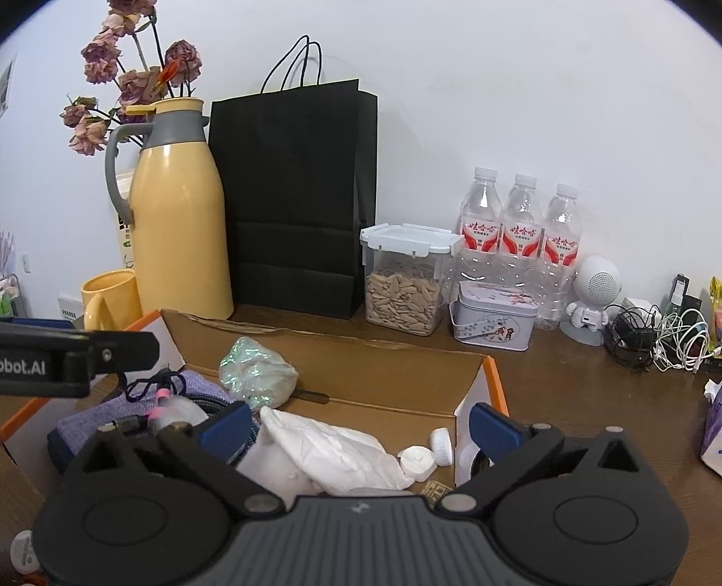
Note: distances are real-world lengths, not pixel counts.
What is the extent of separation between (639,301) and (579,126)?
29.8 cm

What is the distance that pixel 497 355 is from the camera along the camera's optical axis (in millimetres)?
401

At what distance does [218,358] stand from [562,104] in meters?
0.58

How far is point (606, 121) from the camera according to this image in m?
0.34

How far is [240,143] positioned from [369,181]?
7.94 inches

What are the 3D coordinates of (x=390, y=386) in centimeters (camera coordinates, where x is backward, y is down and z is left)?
(-28.8, 5.2, -2.5)

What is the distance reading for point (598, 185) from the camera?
1.299ft

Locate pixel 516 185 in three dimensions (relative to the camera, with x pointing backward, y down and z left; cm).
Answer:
(-42.4, -20.6, -22.6)

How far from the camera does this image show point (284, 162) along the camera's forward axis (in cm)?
41.2

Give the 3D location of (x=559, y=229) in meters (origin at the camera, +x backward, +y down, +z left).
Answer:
(-0.408, -0.138, -0.283)

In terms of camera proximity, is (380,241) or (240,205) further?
(240,205)

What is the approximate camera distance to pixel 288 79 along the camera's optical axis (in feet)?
1.47

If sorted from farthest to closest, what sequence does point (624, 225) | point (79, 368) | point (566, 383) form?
point (624, 225) > point (566, 383) > point (79, 368)

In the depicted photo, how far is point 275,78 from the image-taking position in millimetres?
450

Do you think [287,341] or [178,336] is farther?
[178,336]

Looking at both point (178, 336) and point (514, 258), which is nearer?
point (178, 336)

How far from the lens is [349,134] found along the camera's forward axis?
36.8 centimetres

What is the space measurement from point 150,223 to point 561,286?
1.847ft

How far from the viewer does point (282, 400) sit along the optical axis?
0.27 meters

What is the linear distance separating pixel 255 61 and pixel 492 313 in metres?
0.58

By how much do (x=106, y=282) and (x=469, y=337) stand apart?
0.54 metres

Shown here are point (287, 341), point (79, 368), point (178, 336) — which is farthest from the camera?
point (178, 336)

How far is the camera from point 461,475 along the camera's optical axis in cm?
21.9
